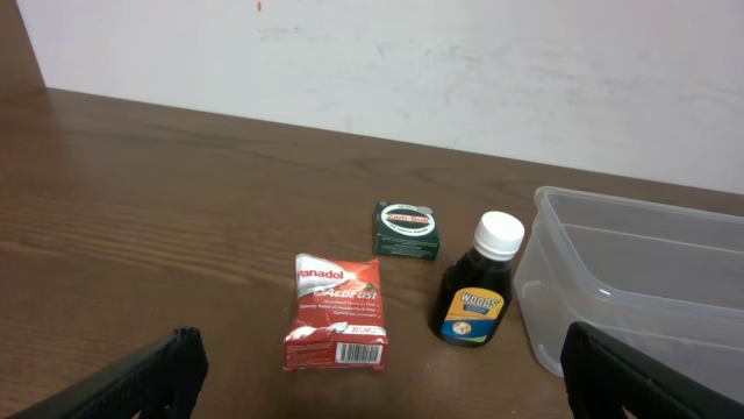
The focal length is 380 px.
### Would it be a mistake to say the white cap at 500,232 is bigger than the small green box at 407,232?
Yes

### Using top-left origin pixel coordinates, which of the bottle at 473,298 or the white cap at 500,232 has the maximum vertical coordinate?
The bottle

### Which side of the frame, right or left, holds the container at 631,267?
Right

